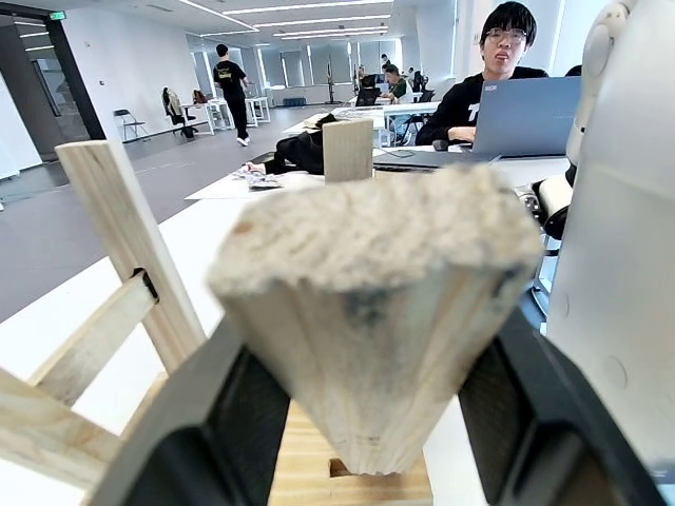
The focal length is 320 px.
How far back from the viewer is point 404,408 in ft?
0.259

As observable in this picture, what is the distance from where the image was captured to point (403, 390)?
7.1 centimetres

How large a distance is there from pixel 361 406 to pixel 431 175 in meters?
0.055

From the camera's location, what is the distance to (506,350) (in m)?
0.060

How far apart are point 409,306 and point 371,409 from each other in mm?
36

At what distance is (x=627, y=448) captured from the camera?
0.051 meters

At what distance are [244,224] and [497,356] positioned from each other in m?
0.054

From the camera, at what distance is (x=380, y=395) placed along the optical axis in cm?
7.3

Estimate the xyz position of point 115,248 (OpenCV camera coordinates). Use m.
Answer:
(-0.138, -0.012, 0.182)

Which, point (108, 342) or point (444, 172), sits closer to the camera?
point (444, 172)

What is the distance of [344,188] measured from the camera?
6.3 cm

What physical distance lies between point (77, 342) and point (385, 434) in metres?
0.154

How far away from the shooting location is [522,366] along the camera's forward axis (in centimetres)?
5.8

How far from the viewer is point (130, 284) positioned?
18.1 cm

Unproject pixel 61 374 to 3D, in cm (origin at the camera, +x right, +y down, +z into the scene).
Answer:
(-13.3, 4.7, 14.3)

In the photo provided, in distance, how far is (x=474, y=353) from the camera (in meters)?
0.064

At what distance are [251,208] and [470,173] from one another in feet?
0.140

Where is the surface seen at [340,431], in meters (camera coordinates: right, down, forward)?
(-0.005, 0.046, 0.090)
